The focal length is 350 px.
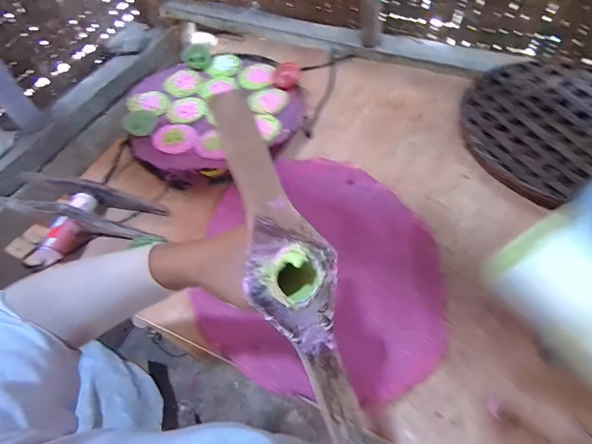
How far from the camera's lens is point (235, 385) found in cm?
132.9

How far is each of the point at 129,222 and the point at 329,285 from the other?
0.497 m

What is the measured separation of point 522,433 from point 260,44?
94.2cm

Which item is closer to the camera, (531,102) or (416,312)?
(416,312)

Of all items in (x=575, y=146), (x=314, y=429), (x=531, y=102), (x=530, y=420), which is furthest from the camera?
(x=314, y=429)

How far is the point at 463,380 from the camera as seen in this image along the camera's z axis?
1.497ft

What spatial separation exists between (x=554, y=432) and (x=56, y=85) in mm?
1356

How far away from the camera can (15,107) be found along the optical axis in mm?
932

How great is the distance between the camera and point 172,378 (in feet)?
4.466

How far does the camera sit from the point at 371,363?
452 millimetres

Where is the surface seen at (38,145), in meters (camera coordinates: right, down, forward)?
(-0.686, -0.204, 0.923)

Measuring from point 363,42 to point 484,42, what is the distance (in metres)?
0.304

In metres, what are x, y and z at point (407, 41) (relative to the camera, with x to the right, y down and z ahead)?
(0.299, -0.486, 0.930)

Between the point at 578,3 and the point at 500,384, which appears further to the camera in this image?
the point at 578,3

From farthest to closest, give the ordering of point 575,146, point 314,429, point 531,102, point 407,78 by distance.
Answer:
point 314,429
point 407,78
point 531,102
point 575,146

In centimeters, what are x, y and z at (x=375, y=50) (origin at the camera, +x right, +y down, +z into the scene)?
(21.0, -45.2, 91.3)

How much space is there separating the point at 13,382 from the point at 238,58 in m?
0.770

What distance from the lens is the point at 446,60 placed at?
0.896 m

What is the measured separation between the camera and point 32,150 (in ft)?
2.982

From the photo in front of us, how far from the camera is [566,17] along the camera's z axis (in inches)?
30.33

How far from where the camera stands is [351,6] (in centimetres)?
97.0

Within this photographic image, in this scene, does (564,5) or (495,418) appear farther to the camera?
(564,5)

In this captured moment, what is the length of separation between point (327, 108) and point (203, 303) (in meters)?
0.498
